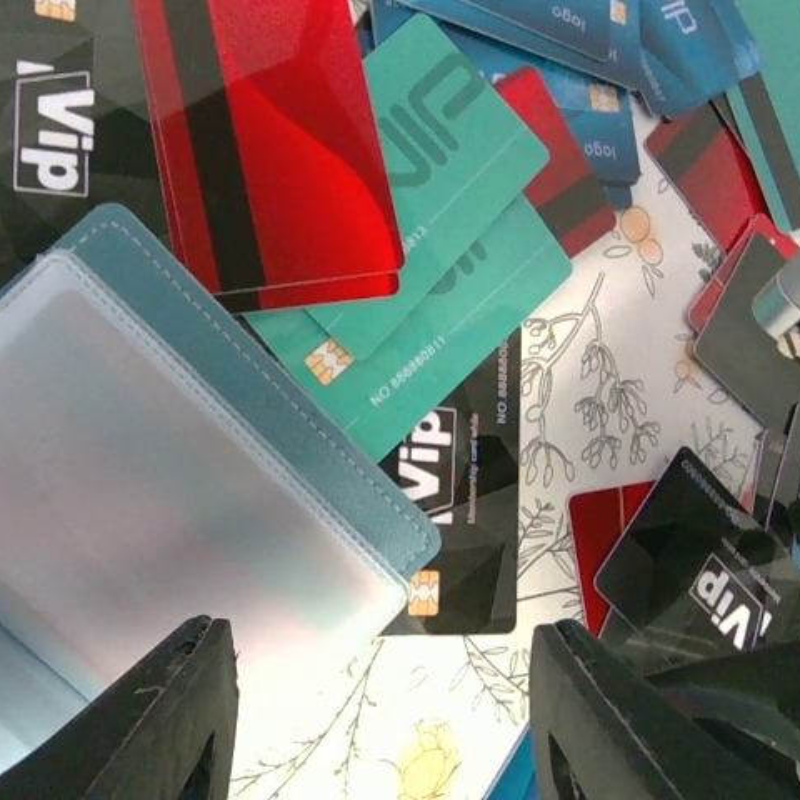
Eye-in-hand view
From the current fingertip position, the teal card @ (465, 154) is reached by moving 0.021 metres right, 0.049 metres up and 0.133 metres forward.
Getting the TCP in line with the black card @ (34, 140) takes 0.077 metres left and 0.056 metres up.
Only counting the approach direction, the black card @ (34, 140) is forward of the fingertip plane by 0.093 metres.
